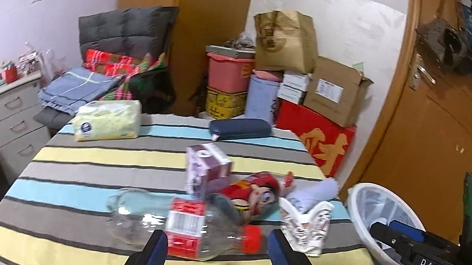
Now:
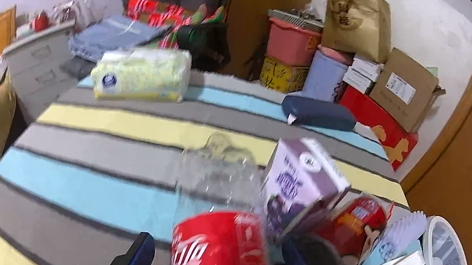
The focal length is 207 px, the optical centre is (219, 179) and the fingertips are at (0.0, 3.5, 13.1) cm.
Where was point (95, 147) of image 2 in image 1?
[84, 172]
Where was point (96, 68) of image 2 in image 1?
[75, 118]
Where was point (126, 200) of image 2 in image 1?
[108, 198]
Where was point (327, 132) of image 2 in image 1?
[247, 141]
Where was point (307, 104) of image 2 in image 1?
[228, 123]
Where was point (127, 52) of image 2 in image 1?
[95, 105]
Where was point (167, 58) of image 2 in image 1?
[123, 107]
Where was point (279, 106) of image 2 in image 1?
[207, 129]
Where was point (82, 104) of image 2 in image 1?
[67, 146]
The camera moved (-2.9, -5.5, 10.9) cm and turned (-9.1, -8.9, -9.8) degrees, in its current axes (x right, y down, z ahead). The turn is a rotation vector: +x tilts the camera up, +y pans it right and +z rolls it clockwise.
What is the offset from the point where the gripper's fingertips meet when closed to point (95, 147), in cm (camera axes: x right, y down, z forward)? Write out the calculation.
Same point in image 1: (84, 172)
Lens distortion: too large to triangulate
Depth by eye ≈ 18.8 cm
Right of the camera ≈ -13.0 cm
Down from the camera ≈ -3.4 cm
From the fingertips = (right, down, depth) - fingertips = (-13.0, -3.4, 18.8) - (0.0, 3.5, 13.1) = (-13.0, -6.9, 5.7) cm
Would the fingertips close on that exact spot? no
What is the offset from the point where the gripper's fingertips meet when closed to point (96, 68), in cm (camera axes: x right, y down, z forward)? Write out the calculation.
Same point in image 1: (75, 118)
Lens distortion: too large to triangulate
Depth by eye ≈ 21.4 cm
Right of the camera ≈ -16.7 cm
Down from the camera ≈ -15.2 cm
From the fingertips = (right, down, depth) - fingertips = (-16.7, -15.2, 21.4) - (0.0, 3.5, 13.1) = (-16.7, -18.7, 8.3) cm
Would the fingertips close on that exact spot? no
